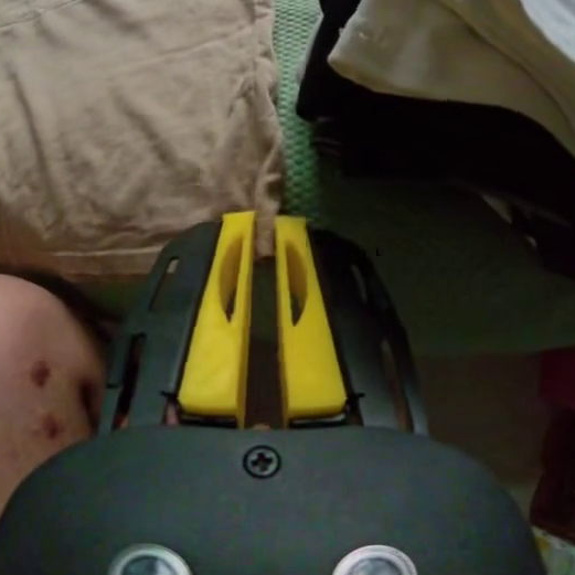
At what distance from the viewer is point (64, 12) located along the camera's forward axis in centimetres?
20.5

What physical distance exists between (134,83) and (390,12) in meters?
0.21

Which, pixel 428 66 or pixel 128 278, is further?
pixel 128 278

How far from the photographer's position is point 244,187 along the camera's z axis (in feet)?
0.64

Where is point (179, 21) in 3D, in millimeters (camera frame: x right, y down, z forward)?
(-101, -242, 202)

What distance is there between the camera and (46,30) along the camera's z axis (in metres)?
0.20

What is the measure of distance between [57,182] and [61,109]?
0.07 meters

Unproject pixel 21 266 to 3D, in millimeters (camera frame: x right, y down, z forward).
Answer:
(-245, -7, 220)

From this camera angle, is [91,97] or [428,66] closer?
[428,66]

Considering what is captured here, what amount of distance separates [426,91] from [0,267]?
0.36m

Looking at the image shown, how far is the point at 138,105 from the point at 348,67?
177mm

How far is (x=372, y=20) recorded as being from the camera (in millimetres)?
87

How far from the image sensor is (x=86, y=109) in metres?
0.19

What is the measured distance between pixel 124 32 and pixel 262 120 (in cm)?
19.4

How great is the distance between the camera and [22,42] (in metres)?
0.20

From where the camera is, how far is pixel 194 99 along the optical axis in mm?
195

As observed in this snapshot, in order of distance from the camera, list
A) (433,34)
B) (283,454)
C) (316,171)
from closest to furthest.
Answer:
1. (283,454)
2. (433,34)
3. (316,171)

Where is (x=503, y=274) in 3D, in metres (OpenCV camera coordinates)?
(0.168, -0.003, 0.206)

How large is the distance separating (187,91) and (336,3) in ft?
0.45

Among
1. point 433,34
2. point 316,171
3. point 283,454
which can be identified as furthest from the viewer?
point 316,171

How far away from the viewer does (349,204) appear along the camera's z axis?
0.640 ft

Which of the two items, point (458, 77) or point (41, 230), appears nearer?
point (458, 77)

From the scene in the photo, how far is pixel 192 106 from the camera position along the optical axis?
19.5cm
